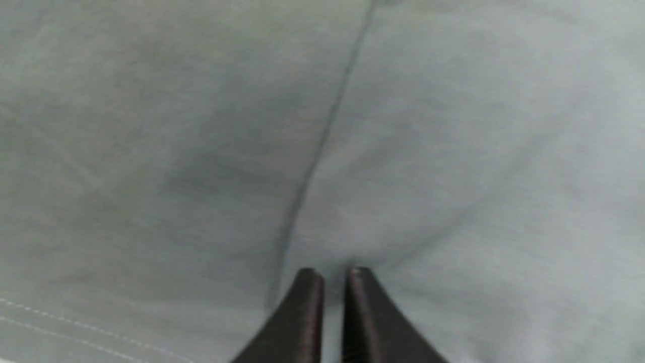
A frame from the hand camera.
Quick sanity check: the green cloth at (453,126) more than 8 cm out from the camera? Yes.
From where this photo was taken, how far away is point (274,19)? 10.4 cm.
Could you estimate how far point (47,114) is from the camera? 11.1 cm.
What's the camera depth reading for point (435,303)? 12.9 cm.
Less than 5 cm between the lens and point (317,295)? No.
